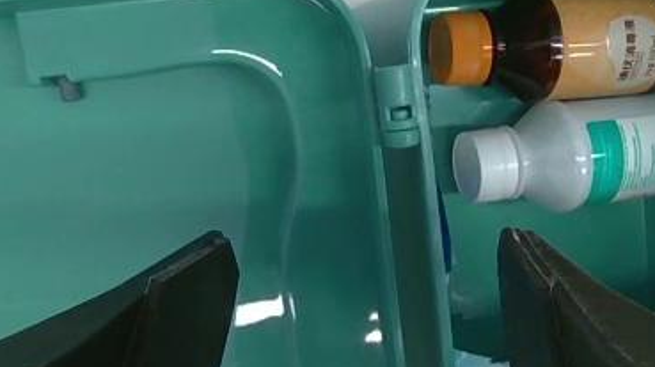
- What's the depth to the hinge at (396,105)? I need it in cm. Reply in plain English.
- Approximately 16.7 cm.
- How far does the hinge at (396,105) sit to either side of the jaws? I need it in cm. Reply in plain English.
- I'd say 0.7 cm right.
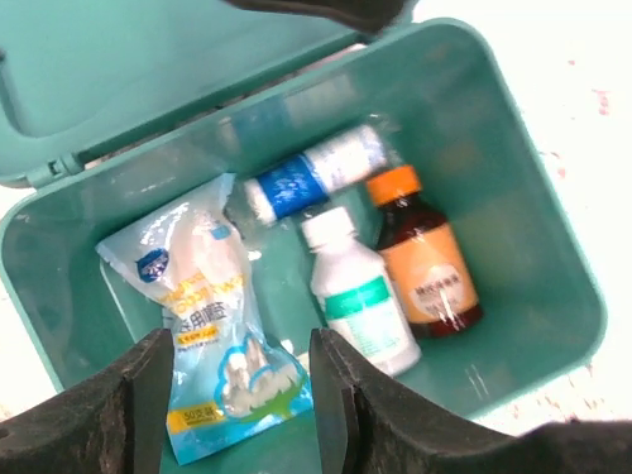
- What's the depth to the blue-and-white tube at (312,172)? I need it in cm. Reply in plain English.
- Approximately 28.6 cm.
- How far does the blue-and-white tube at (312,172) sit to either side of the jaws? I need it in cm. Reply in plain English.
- I'd say 3.7 cm right.
